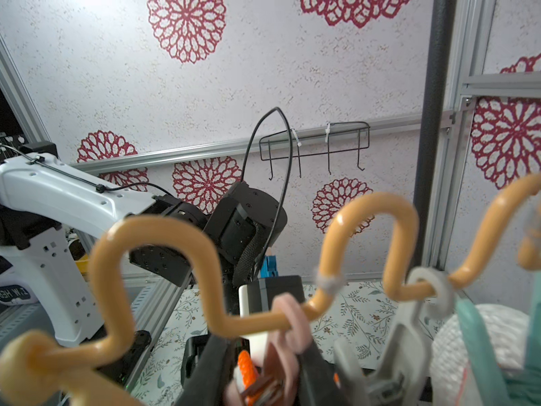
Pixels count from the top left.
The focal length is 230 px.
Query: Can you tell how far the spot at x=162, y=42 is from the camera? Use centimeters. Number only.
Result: 49.4
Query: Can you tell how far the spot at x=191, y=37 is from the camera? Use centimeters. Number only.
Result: 48.7
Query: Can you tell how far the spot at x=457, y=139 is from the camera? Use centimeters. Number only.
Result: 51.5
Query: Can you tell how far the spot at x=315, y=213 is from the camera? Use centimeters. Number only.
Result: 64.5
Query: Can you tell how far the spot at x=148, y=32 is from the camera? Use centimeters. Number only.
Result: 48.7
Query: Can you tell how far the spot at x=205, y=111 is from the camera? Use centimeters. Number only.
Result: 54.9
